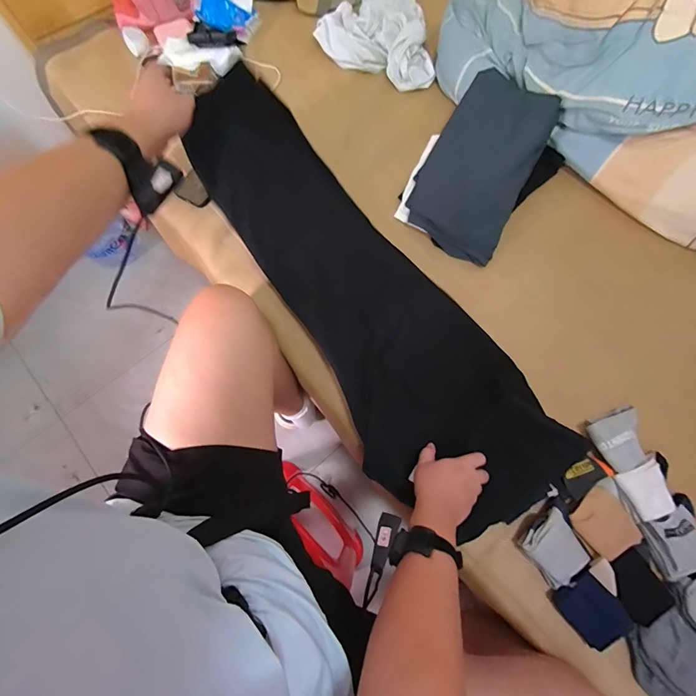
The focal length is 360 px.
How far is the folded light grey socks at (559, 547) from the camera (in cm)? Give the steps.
Endpoints: (531, 522), (573, 578)
True size: about 10.8 cm
Size in the image = sqrt((573 - 531)^2 + (578 - 522)^2) = 70 px
Distance from the camera = focal length * true size / size in the image = 360 * 10.8 / 70 = 55.5 cm
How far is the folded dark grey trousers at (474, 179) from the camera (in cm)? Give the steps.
Endpoints: (524, 89), (436, 246)
True size: about 35.3 cm
Size in the image = sqrt((524 - 436)^2 + (246 - 89)^2) = 180 px
Distance from the camera = focal length * true size / size in the image = 360 * 35.3 / 180 = 70.6 cm
